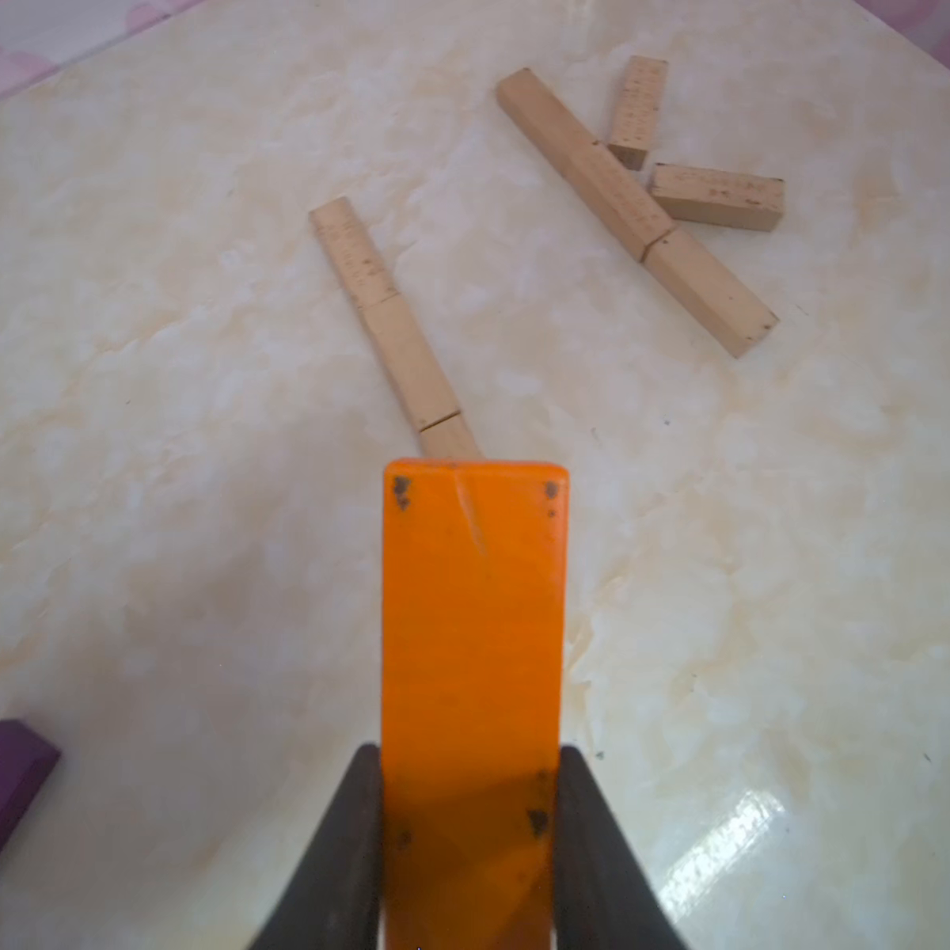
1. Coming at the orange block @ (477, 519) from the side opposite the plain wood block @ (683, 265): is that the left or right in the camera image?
left
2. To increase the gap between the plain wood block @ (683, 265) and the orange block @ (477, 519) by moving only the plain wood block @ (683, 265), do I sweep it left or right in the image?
right
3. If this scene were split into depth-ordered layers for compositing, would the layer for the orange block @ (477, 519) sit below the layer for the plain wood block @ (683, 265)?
no
